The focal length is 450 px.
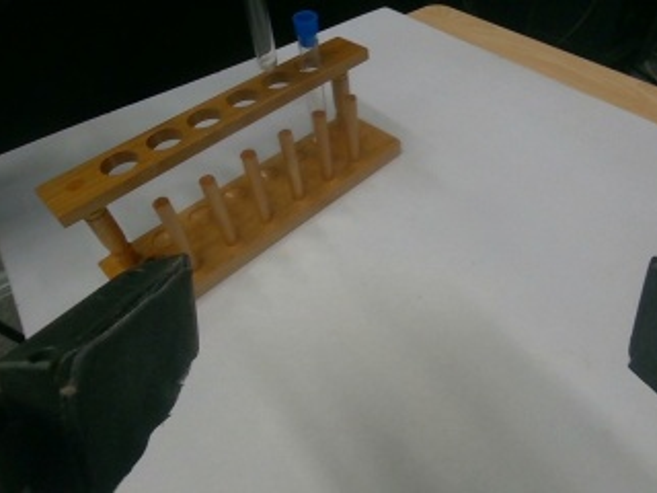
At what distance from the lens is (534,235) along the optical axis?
30.6 cm

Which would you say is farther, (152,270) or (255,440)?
(255,440)

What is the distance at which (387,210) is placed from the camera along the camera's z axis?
1.118 ft

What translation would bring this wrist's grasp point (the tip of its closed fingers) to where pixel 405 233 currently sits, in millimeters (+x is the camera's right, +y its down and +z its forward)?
(38, -16, 212)

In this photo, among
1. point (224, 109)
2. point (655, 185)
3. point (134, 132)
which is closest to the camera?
point (224, 109)

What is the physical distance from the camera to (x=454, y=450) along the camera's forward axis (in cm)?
22.1

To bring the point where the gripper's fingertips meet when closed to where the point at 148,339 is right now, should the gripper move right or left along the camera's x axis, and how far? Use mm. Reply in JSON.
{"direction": "left", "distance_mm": 47}

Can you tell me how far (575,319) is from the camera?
0.848ft

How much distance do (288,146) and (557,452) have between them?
0.782 feet

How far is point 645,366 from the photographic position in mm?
78

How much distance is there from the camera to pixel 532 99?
0.417 meters

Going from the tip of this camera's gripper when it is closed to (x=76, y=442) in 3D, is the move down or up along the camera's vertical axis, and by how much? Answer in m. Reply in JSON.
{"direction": "down", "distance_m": 0.019}

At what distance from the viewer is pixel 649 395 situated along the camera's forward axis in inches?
8.79

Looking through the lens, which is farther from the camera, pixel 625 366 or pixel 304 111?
pixel 304 111

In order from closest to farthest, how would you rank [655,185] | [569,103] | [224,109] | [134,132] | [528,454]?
[528,454]
[224,109]
[655,185]
[569,103]
[134,132]

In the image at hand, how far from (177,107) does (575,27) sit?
1374mm

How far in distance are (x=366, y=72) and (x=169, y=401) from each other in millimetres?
463

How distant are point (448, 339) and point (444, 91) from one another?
0.285 m

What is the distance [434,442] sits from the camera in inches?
8.84

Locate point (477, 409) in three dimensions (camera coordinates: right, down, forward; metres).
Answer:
(0.080, 0.087, 0.232)

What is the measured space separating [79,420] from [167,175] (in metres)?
0.368

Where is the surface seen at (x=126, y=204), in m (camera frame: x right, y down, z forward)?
(-0.165, -0.035, 0.382)

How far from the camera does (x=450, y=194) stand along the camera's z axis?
1.131ft

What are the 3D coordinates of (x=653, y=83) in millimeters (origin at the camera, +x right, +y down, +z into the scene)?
(1125, -566, 1440)

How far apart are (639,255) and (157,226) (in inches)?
13.35

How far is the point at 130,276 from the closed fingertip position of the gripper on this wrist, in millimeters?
61

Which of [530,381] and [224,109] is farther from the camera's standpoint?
[224,109]
